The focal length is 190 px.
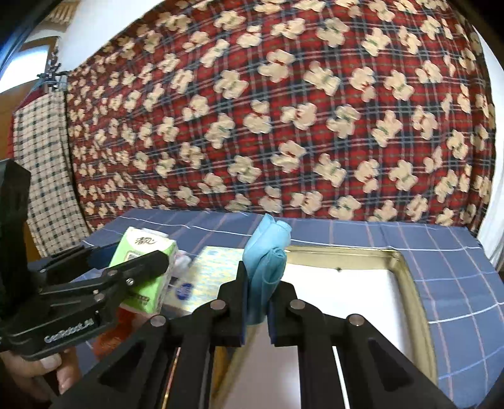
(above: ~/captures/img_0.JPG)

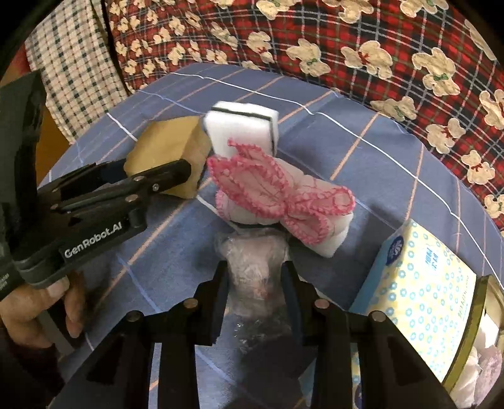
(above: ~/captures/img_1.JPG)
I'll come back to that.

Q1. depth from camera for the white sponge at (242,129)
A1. 12.9 cm.

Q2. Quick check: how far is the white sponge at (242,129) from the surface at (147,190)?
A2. 7.8 cm.

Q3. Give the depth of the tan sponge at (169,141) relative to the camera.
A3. 13.7 cm.

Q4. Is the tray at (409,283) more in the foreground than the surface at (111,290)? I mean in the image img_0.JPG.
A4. No.

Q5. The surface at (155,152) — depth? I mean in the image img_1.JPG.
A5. 13.5 cm.

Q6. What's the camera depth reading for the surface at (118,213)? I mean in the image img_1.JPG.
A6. 7.4 cm.

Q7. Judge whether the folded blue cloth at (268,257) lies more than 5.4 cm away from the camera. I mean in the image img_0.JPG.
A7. Yes.

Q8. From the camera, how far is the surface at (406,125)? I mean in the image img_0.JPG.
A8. 29.1 cm.

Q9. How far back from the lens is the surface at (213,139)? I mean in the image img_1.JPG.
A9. 14.5 cm.

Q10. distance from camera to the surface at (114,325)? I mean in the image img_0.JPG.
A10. 6.9 cm.

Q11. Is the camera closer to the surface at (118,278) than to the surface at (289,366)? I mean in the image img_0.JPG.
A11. Yes.

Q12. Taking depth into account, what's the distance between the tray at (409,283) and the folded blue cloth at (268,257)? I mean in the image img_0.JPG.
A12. 22.7 cm.

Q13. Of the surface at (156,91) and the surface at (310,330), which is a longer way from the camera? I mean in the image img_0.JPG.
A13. The surface at (156,91).

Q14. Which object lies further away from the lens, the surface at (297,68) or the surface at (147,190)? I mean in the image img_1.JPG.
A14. The surface at (297,68).

